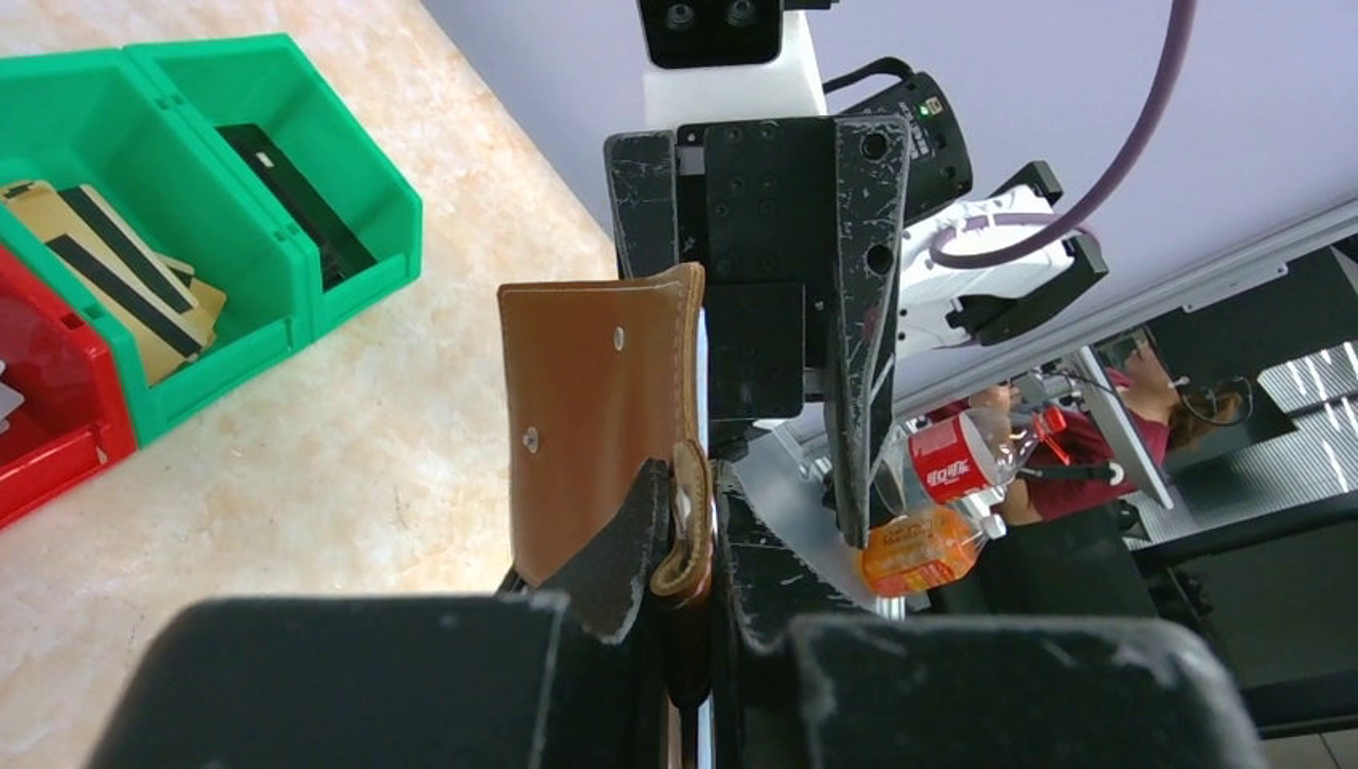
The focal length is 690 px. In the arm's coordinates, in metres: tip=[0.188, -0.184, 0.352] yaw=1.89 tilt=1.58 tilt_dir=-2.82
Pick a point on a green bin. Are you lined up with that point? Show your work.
Green bin: at (92, 128)
Spot straight below the gripper: (164, 747)
Error right in the picture ~ -0.179 m
Error up in the picture ~ 0.283 m
Picture right, in the arm's axes = (cos(yaw), sin(yaw)) = (cos(1.89), sin(1.89)) = (-0.314, 0.949)
Picture up, in the arm's axes = (-sin(yaw), cos(yaw)) = (-0.949, -0.314)
Move = error right * picture right + error up * picture up = -0.179 * (-0.314, 0.949) + 0.283 * (-0.949, -0.314) = (-0.212, -0.259) m
New position = tip + move = (0.188, -0.184) + (-0.212, -0.259) = (-0.024, -0.443) m
Length of the move = sqrt((-0.212)**2 + (-0.259)**2) = 0.335 m
Lined up (within 0.02 m)? 0.335 >= 0.02, so no
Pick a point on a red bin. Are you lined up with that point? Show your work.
Red bin: at (68, 439)
Spot straight below the gripper: (164, 747)
Error right in the picture ~ -0.102 m
Error up in the picture ~ 0.102 m
Picture right, in the arm's axes = (cos(yaw), sin(yaw)) = (cos(1.89), sin(1.89)) = (-0.314, 0.949)
Picture up, in the arm's axes = (-sin(yaw), cos(yaw)) = (-0.949, -0.314)
Move = error right * picture right + error up * picture up = -0.102 * (-0.314, 0.949) + 0.102 * (-0.949, -0.314) = (-0.065, -0.129) m
New position = tip + move = (0.188, -0.184) + (-0.065, -0.129) = (0.123, -0.313) m
Length of the move = sqrt((-0.065)**2 + (-0.129)**2) = 0.144 m
Lined up (within 0.02 m)? 0.144 >= 0.02, so no
